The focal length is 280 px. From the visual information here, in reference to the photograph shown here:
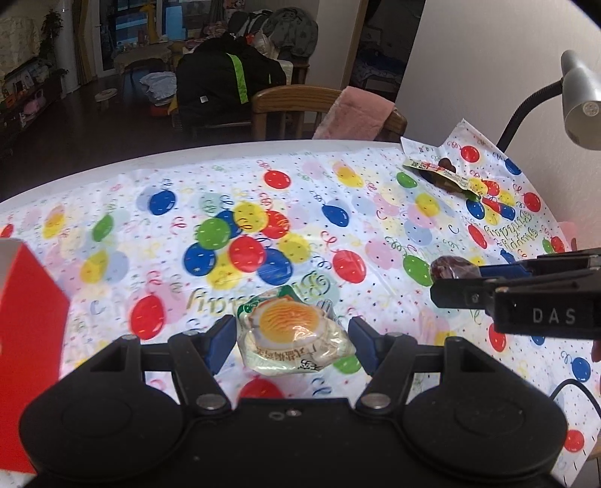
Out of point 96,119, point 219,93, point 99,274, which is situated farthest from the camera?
point 96,119

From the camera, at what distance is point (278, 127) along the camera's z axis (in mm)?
781

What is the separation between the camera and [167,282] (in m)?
0.289

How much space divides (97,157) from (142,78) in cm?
83.2

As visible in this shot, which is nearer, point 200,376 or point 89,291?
point 200,376

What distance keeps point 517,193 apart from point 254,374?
2.014 feet

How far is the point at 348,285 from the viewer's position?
0.319 metres

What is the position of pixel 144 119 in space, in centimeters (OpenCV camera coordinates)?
(-131.6, -119.8, 198.8)

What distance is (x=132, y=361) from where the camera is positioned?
7.0 cm

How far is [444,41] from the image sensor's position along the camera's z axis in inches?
25.61

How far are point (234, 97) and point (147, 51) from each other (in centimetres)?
216.3

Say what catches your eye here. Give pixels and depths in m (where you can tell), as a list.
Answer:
- worktop [113, 176]: 0.386 m
- clear-wrapped egg-yolk pastry [291, 330]

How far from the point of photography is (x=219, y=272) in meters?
0.307

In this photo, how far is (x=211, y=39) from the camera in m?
1.523

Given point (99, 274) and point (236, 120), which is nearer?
point (99, 274)

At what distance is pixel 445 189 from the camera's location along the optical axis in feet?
1.601

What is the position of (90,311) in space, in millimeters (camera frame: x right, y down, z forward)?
(-229, 62, 248)

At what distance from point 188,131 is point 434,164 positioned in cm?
187.5
